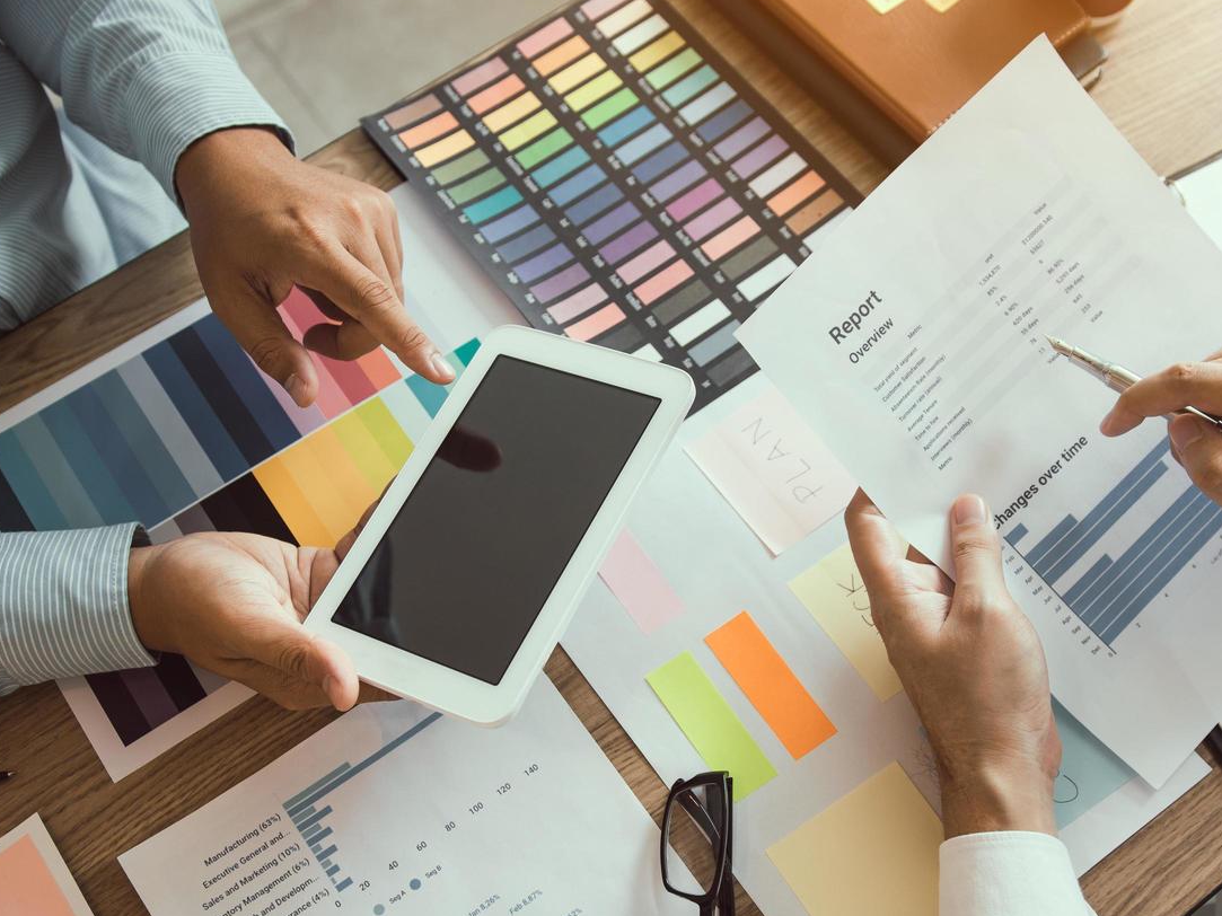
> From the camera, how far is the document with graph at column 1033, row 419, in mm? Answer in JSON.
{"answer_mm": 597}
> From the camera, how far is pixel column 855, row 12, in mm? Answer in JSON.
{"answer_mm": 677}
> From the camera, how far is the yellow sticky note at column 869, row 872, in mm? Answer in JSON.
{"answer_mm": 563}
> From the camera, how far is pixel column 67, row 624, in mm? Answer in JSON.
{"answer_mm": 572}
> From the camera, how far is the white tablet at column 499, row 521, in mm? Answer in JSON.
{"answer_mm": 556}
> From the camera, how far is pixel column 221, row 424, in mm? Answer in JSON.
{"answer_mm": 641}
